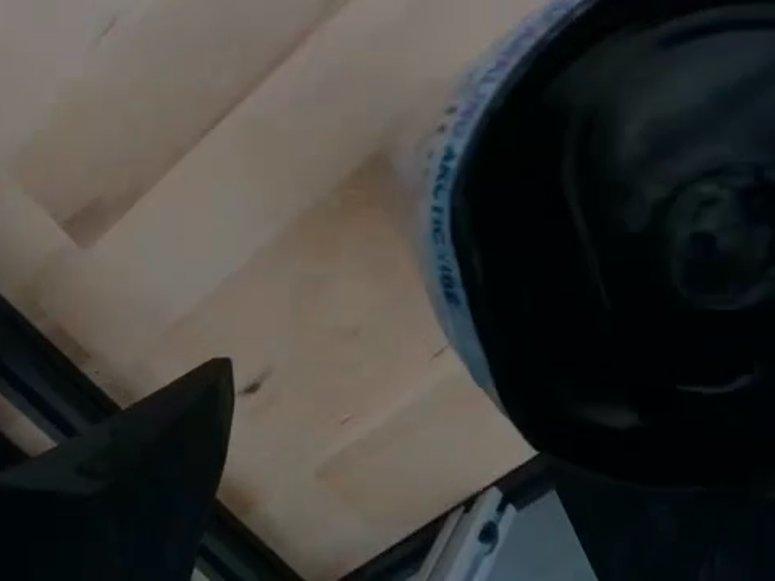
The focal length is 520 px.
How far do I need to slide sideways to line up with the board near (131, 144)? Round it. Left 9 centimeters.
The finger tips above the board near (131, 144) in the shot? No.
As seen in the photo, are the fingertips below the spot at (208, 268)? Yes.
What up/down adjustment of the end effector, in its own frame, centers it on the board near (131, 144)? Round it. Up 4 centimeters.
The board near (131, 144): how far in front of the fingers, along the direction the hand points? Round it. 12 centimeters.
